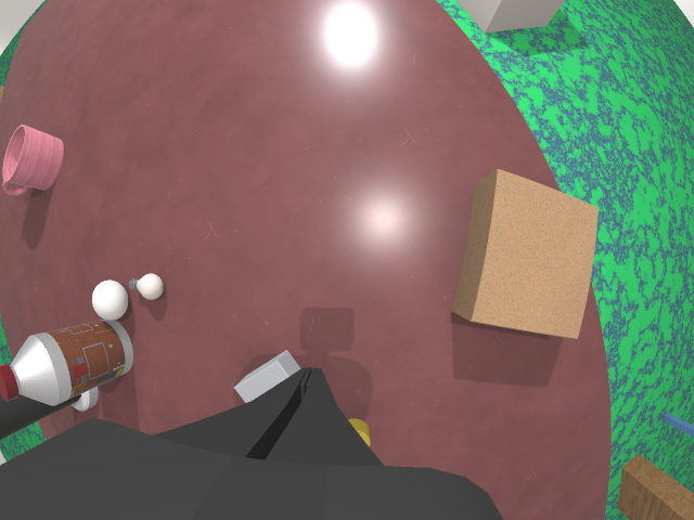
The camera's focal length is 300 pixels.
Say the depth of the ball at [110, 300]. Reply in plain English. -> Looking through the camera, the ball at [110, 300] is about 225 millimeters away.
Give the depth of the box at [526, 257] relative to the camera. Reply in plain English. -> As far as I can tell, the box at [526, 257] is 192 millimeters from the camera.
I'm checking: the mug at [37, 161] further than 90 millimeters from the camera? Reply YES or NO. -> YES
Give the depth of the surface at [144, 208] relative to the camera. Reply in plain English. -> In camera coordinates, the surface at [144, 208] has a depth of 259 millimeters.
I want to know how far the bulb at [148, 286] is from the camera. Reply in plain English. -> The camera is separated from the bulb at [148, 286] by 233 millimeters.
